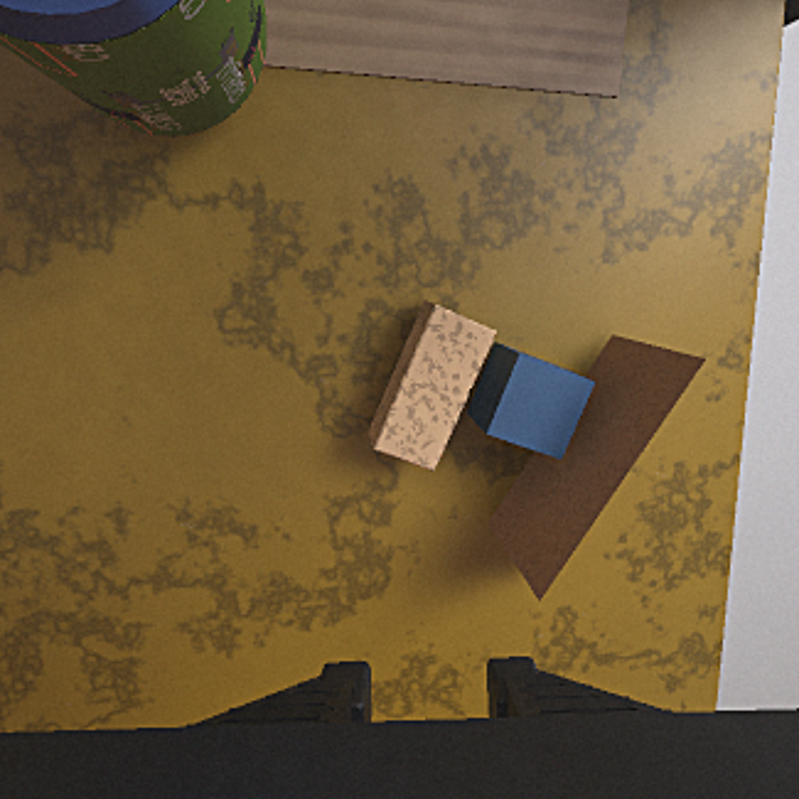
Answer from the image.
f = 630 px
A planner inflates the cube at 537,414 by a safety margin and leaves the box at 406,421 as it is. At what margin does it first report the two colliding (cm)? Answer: 0.9
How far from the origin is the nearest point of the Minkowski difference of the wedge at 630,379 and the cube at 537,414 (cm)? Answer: 0.5
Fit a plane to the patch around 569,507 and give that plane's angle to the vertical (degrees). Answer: 0
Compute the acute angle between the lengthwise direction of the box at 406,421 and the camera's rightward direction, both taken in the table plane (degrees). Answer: 67
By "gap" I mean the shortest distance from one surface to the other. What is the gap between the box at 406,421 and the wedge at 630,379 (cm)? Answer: 4.5
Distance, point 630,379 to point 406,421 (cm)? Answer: 9.0
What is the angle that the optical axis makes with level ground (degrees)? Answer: 75
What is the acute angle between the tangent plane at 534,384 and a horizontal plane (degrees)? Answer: 0
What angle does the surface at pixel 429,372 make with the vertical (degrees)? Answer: 90
